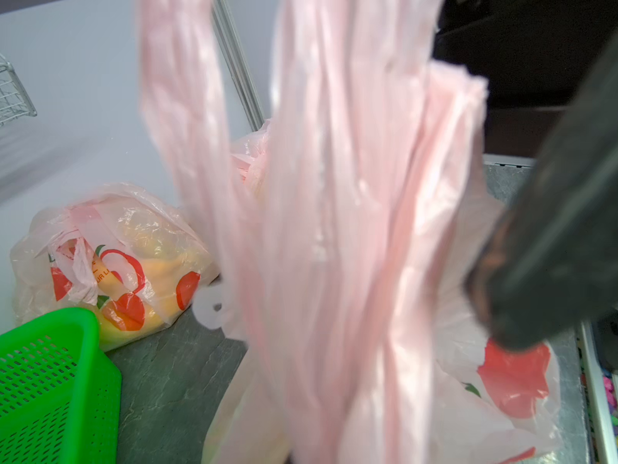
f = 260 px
how far forward along the approach axis is the green basket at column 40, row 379 relative to the finger tips
Use meters. Leave out the unit. 0.142
Along the approach vector, what's the offset from the TCP to the plastic bag at column 112, row 255? Use meters. Leave out the unit. 0.219
What side-to-side motion aligns the claw with the plastic bag at column 112, row 255? Use meters. Leave out the unit. Positive means right. -0.284
Up or down from the gripper's aim in the wrist cam: how far to the green basket? Use meters. Leave out the unit. Use signs: + is up. -0.207
How far do I shift left or right to line up with the green basket? Use meters. Leave out the unit. Use signs: + is right. -0.359
